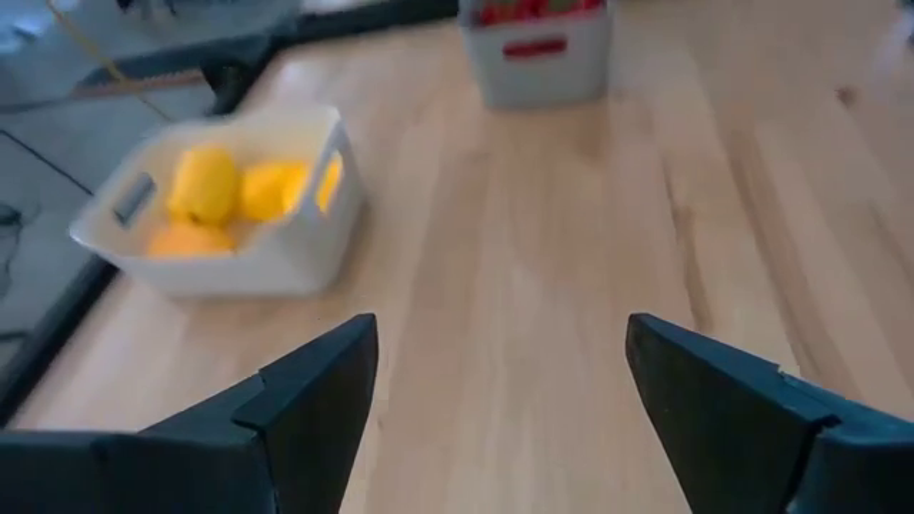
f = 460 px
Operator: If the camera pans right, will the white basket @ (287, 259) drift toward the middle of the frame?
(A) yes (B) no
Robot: B
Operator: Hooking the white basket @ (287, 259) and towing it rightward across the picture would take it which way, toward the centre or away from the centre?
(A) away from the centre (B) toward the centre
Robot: B
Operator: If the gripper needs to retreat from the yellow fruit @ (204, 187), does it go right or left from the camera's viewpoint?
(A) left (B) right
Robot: B
